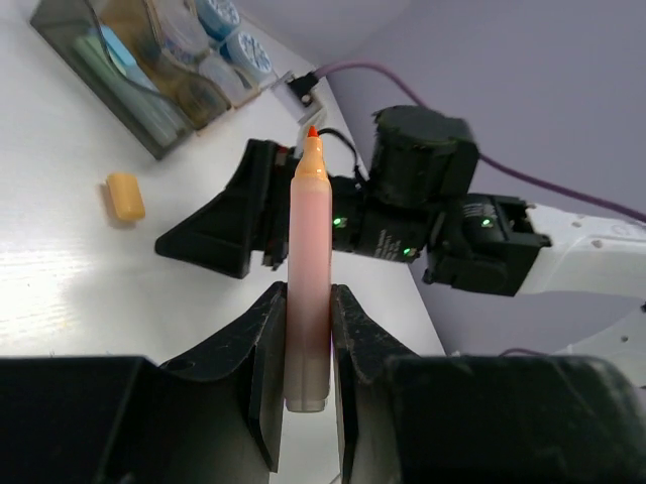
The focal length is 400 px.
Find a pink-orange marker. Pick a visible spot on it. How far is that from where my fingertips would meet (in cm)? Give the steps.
Where the fingertips would meet: at (310, 290), depth ~ 14.9 cm
Pink-orange marker: at (310, 206), depth ~ 13.4 cm
Ahead = object depth - fingertip depth = 13.4 - 14.9 = -1.5 cm
Right of the fingertips ~ 0.1 cm
Down from the fingertips ~ -3.0 cm
Total distance = sqrt(ahead**2 + right**2 + down**2) = sqrt((-1.5)**2 + 0.1**2 + (-3.0)**2) = 3.4 cm
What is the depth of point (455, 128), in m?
0.261
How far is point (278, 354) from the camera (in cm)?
8.2
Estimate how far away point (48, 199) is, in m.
0.289
